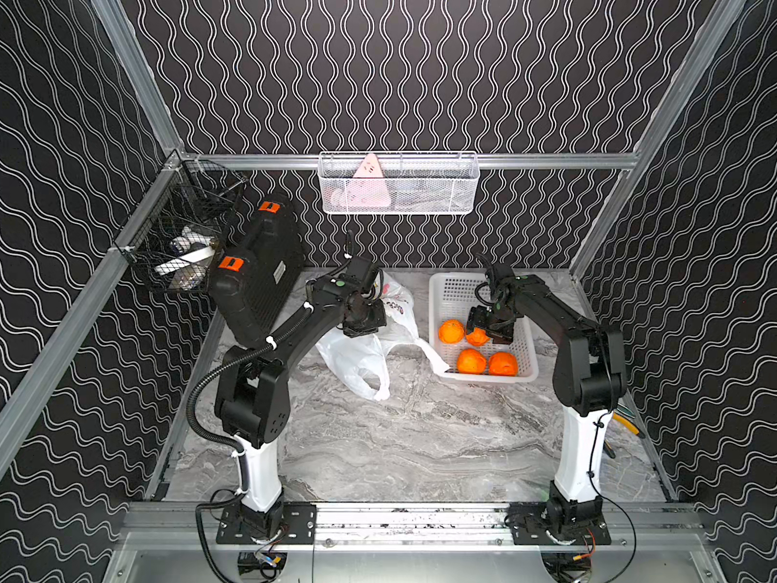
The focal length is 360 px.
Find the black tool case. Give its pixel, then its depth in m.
(252, 285), 0.898 m
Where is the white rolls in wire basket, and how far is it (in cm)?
(193, 251), 76.4 cm
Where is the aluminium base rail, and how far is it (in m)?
(337, 525), 0.771 m
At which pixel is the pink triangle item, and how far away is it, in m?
(368, 188), 0.880 m
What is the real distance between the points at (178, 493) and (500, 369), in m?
0.807
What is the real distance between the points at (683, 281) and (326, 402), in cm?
88.0
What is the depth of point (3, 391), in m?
0.516
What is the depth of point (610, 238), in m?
1.098
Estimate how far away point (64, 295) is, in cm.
61.5
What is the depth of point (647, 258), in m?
0.918
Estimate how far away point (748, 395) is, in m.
0.647
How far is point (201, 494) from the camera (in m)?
0.802
